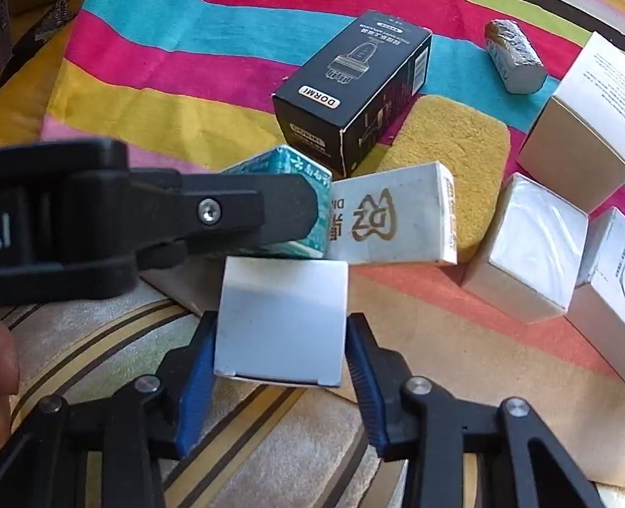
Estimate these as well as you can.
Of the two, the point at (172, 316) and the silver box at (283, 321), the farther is the point at (172, 316).
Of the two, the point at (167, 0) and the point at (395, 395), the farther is the point at (167, 0).
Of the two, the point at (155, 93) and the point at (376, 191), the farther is the point at (155, 93).
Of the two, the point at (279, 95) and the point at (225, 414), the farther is the point at (279, 95).
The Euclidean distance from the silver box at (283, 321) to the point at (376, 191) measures 50 mm.
